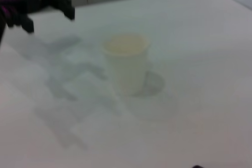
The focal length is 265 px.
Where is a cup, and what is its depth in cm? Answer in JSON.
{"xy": [126, 64], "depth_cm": 39.0}
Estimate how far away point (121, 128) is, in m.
0.374
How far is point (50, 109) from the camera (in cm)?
42.1
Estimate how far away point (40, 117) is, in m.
0.407
